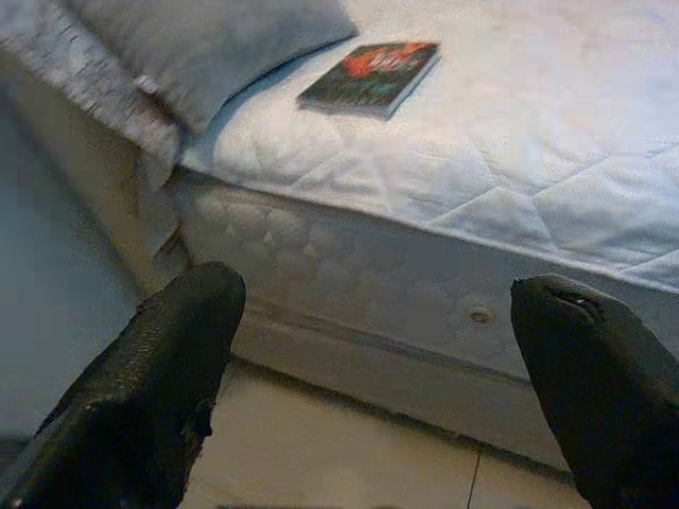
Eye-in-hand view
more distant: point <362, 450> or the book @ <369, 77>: Point <362, 450>.
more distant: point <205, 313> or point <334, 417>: Point <334, 417>.
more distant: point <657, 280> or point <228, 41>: Point <228, 41>.
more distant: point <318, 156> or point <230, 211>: Point <230, 211>.
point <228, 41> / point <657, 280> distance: 58cm.
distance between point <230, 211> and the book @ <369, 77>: 27cm.
